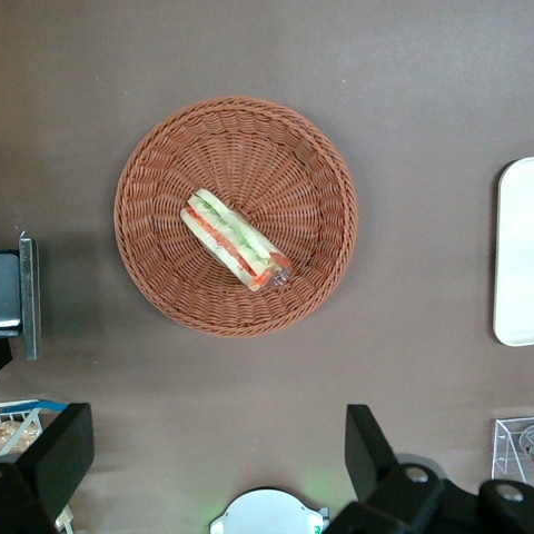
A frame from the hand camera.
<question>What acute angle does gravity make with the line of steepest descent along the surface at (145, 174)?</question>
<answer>Approximately 31 deg</answer>
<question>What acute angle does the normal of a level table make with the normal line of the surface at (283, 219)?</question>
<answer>Approximately 4 deg</answer>
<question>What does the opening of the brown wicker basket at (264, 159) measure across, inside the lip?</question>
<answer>Approximately 27.4 cm</answer>
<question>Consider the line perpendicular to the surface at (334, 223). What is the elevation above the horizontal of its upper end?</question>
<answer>Approximately 29 deg</answer>
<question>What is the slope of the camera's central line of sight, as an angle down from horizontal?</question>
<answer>Approximately 74 deg</answer>
